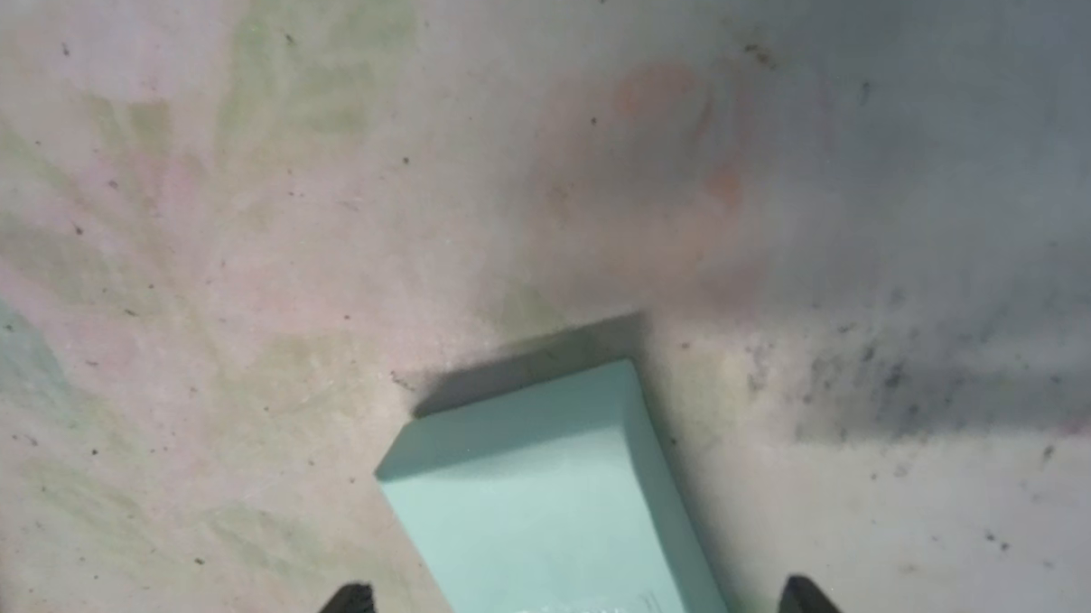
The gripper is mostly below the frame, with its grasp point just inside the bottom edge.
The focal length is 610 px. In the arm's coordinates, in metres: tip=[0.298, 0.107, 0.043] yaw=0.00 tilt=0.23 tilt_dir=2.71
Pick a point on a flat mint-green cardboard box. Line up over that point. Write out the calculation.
Flat mint-green cardboard box: at (529, 494)
Spot straight below the gripper: (582, 527)
Gap right in the picture ≈ -0.010 m
Gap up in the picture ≈ 0.006 m
Picture right, in the arm's axes = (cos(yaw), sin(yaw)) = (cos(0.00), sin(0.00)) = (1.000, 0.000)
Picture up, in the arm's axes = (-sin(yaw), cos(yaw)) = (0.000, 1.000)
Move = gap right × picture right + gap up × picture up = -0.010 × (1.000, 0.000) + 0.006 × (0.000, 1.000) = (-0.010, 0.006) m
New position = tip + move = (0.298, 0.107) + (-0.010, 0.006) = (0.288, 0.113) m
Length of the move = √((-0.010)² + 0.006²) = 0.012 m
Lined up already (within 0.02 m)? 0.012 < 0.02, so yes
